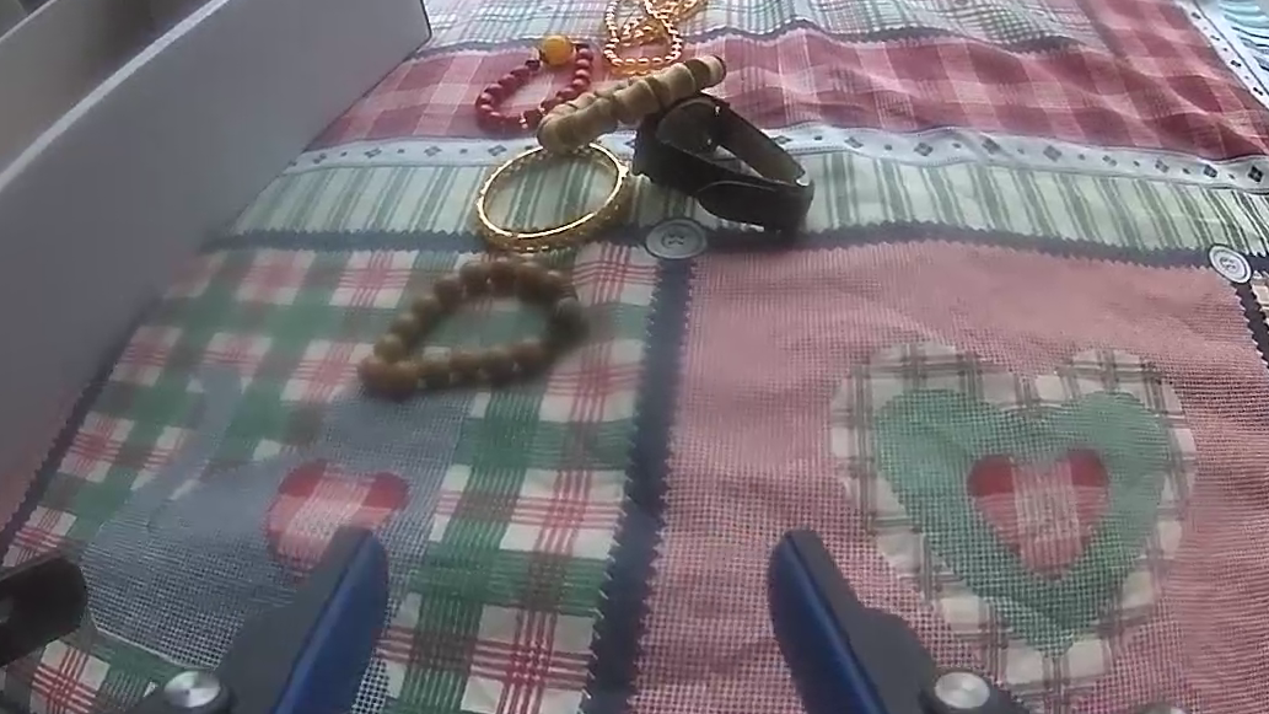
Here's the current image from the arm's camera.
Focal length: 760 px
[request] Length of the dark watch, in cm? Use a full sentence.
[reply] The true length of the dark watch, not its pixel size, is 7.2 cm.
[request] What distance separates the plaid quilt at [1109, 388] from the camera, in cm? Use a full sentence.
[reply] From the viewpoint of this photo, the plaid quilt is 20.5 cm away.
